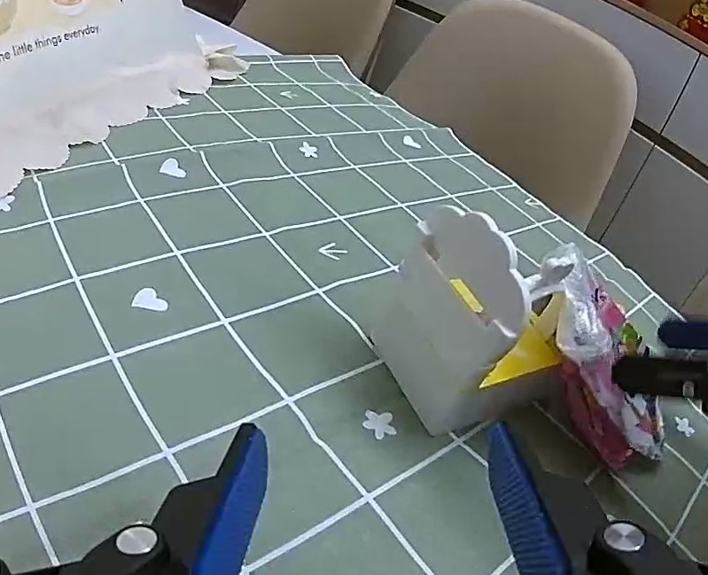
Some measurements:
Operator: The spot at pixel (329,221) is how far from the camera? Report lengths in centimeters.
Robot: Its depth is about 29.9 cm.
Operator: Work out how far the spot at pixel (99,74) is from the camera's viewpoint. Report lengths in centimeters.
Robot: Roughly 31.8 cm from the viewpoint.
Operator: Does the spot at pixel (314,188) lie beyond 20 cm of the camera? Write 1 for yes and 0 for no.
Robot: 1
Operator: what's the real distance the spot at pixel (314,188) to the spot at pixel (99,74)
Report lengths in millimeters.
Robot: The distance is about 170 mm.
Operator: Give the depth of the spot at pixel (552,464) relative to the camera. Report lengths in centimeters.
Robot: Estimated at 20.5 cm.
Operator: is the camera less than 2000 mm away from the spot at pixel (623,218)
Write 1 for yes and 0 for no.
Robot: 1
